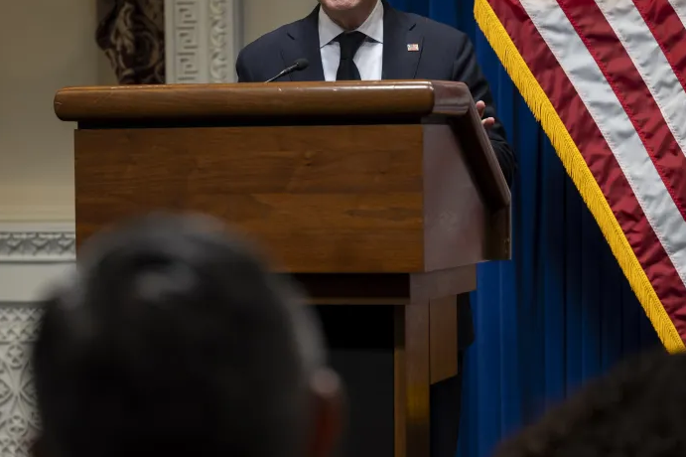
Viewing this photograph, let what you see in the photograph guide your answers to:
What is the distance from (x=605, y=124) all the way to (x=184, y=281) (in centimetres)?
724

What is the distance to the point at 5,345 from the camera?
34.0 ft

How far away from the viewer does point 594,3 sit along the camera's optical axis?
8.60 metres

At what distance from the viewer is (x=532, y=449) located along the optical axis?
221 cm

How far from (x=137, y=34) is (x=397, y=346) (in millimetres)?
5231

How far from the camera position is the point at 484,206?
5.98m

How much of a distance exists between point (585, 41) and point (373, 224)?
3.90 metres

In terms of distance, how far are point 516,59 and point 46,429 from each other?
7290 mm

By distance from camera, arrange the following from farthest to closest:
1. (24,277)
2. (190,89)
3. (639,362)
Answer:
(24,277), (190,89), (639,362)

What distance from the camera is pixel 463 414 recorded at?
950 cm

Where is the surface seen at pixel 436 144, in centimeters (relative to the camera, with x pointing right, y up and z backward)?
(17, 15, -500)

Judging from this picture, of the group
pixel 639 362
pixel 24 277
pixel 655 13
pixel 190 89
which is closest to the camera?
pixel 639 362

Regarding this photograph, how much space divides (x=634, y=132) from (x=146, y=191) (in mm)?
3778

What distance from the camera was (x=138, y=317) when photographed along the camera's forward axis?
1.36 metres

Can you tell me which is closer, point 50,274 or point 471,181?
point 471,181

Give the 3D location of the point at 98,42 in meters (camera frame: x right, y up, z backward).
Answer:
(-0.86, 0.66, -9.93)

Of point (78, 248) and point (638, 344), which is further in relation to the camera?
point (638, 344)

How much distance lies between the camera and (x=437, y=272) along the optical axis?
5.27m

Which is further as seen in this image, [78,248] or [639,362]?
[78,248]

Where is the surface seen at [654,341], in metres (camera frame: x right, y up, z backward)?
(1.02, -0.37, -9.30)

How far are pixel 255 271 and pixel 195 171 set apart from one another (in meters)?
3.51

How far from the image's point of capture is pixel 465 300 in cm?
649

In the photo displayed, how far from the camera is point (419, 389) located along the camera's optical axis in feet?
16.1
